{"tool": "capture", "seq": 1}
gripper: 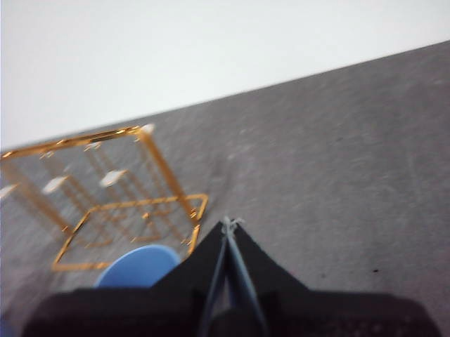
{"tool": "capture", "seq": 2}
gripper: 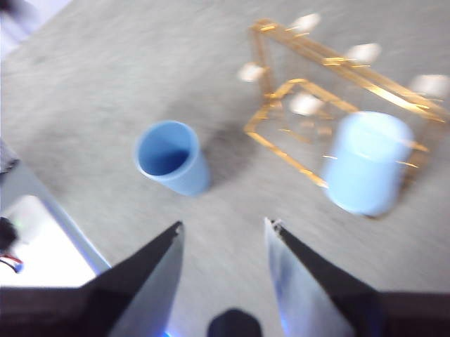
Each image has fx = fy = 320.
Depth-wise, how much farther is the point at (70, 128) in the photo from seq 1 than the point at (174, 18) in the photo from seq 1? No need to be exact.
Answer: 193 mm
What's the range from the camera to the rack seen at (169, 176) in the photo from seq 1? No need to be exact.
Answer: 403 mm
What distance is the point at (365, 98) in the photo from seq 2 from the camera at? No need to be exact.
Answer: 490 mm
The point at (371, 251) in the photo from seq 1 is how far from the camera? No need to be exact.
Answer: 344 mm
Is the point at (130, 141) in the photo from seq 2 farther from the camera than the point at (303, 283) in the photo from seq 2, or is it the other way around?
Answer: The point at (130, 141) in the photo from seq 2
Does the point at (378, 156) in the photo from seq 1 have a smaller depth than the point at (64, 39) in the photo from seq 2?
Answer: Yep
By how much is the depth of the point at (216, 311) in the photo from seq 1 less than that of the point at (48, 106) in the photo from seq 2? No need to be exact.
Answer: 524 mm
